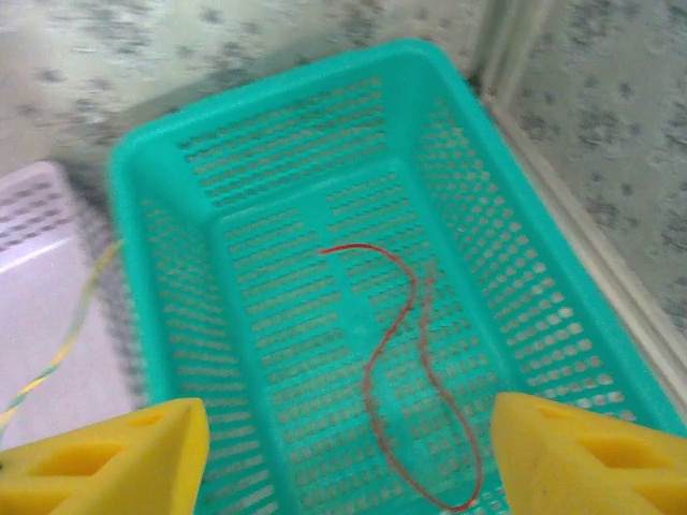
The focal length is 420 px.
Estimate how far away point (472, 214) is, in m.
0.322
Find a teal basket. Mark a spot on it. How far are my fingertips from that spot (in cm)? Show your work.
Where the fingertips would meet: pixel (349, 416), depth ≈ 9.3 cm
Teal basket: pixel (274, 98), depth ≈ 31.4 cm
Forward = object depth - fingertip depth = 31.4 - 9.3 = 22.1 cm
Right of the fingertips ≈ -5.4 cm
Down from the fingertips ≈ -15.5 cm
Distance = √(forward² + right² + down²) = √(22.1² + (-5.4)² + (-15.5)²) = 27.5 cm
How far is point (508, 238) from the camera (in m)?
0.289
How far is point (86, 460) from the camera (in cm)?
7.3
